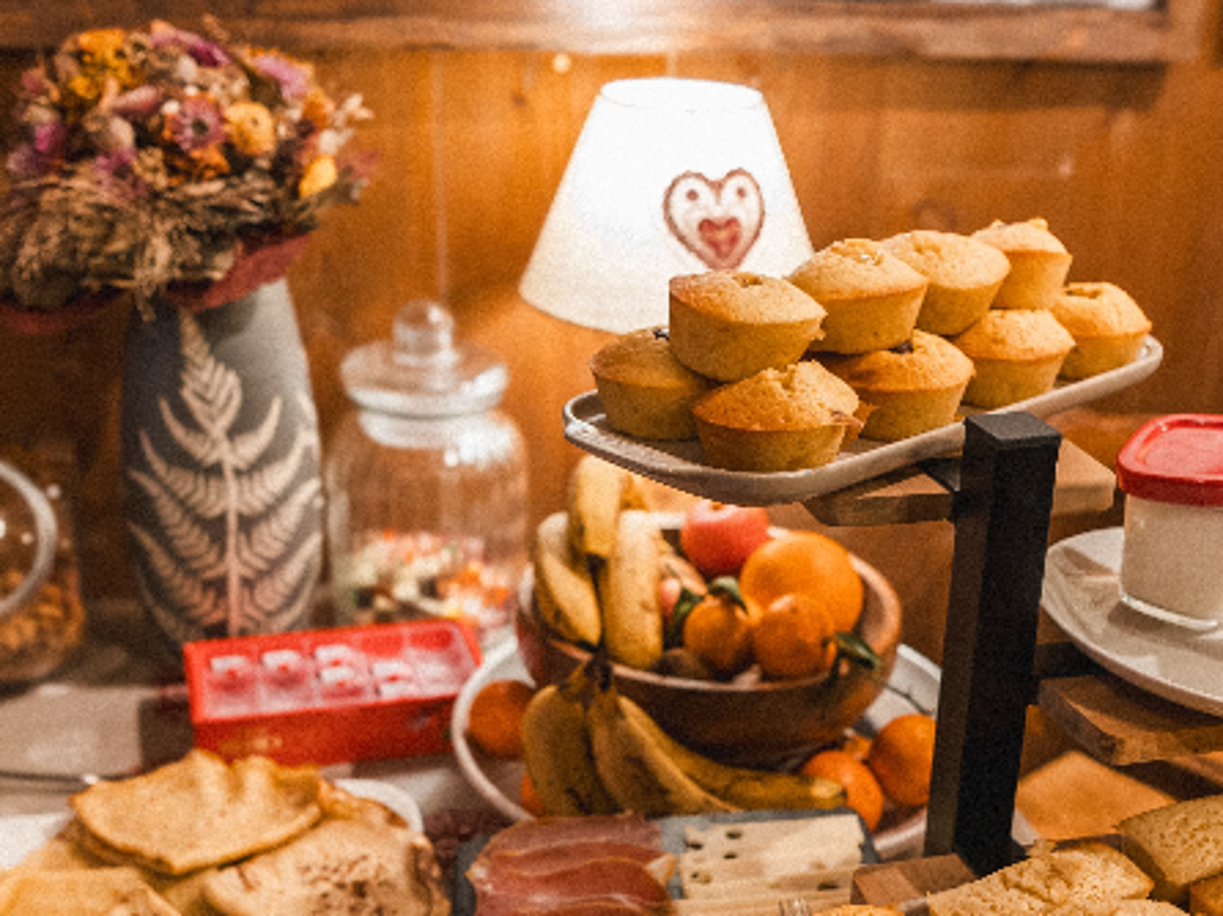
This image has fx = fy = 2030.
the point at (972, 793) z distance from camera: 1.0 meters
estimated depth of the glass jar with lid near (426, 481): 1.5 meters
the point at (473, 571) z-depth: 1.5 meters
